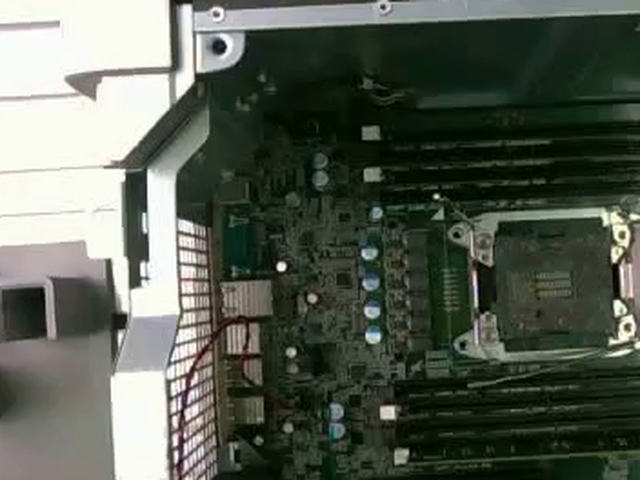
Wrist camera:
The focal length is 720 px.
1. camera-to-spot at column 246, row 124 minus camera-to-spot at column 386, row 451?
Around -0.061 m.
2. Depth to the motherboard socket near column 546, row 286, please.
Around 0.350 m.
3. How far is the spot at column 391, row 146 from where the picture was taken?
Around 0.360 m.
